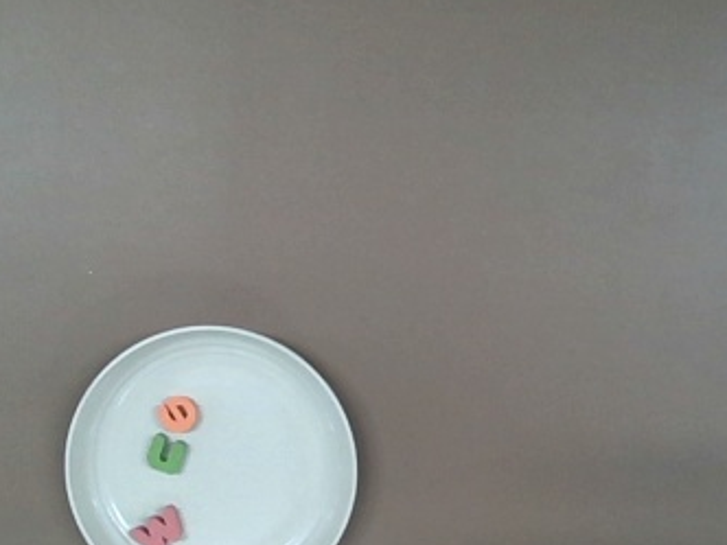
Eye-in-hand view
Query: please estimate depth for the surface at (195, 121)
A rough figure will do.
Result: Roughly 580 millimetres.
Query: The surface at (622, 103) is how far from the camera? A rough figure will do.
Result: Roughly 584 millimetres.
Query: is the camera less than 200 millimetres away from the surface at (579, 368)
(Y/N)
Result: N.
Query: Quick sanity check: the surface at (614, 101) more than 400 millimetres out from the camera? (Y/N)
Result: Y.
Query: What is the distance between the camera and the surface at (266, 241)? A rough figure will do.
Result: Roughly 581 millimetres.
Query: Let me know the depth of the surface at (16, 292). A rough figure will do.
Result: Roughly 579 millimetres.
Query: The surface at (495, 399) from the surface at (579, 368), distance? A rough figure will do.
Result: Roughly 60 millimetres.
Query: What's the depth to the surface at (495, 399)? A rough figure will do.
Result: Roughly 585 millimetres.
